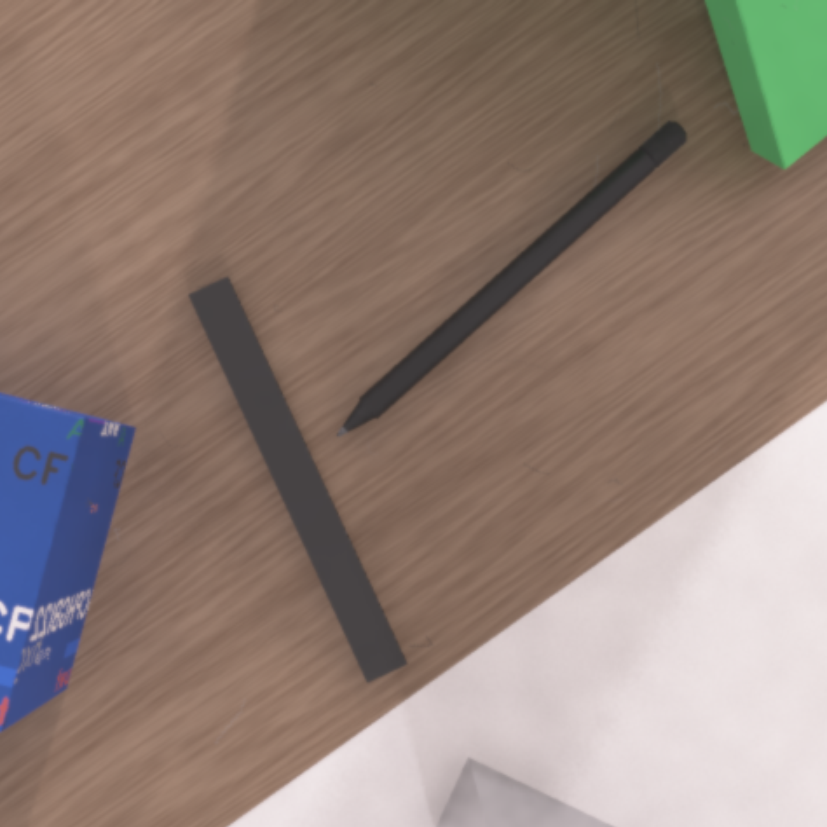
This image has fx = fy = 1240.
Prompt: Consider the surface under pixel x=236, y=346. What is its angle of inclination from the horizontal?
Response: 0 degrees.

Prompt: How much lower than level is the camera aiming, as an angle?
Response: 87 degrees.

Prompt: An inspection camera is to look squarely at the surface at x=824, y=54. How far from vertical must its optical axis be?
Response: 47 degrees.

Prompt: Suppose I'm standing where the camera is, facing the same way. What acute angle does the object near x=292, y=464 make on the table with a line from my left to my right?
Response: 65 degrees.

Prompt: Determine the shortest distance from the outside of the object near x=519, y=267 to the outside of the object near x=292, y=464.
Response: 0.9 cm.

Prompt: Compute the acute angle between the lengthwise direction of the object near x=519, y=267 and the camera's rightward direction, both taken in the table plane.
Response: 42 degrees.

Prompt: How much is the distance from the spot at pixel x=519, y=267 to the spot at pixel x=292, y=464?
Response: 8.4 cm.

